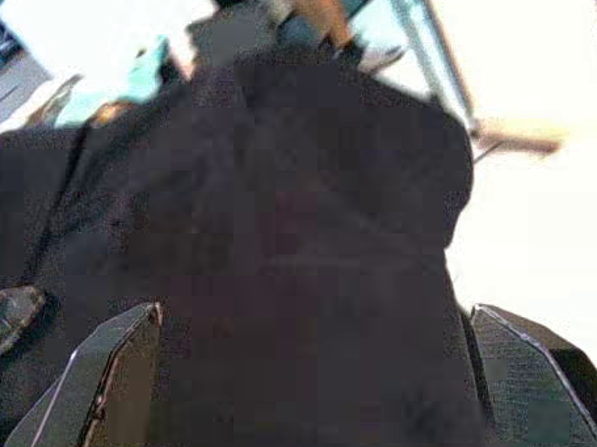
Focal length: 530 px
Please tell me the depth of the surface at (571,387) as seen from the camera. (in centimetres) About 7.9cm
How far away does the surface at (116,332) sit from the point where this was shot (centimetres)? About 8.9cm
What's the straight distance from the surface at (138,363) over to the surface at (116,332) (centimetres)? About 0.7cm
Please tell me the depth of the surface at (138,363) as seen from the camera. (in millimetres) About 91mm
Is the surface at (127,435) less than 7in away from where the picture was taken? Yes
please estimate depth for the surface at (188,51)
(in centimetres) About 122.9cm
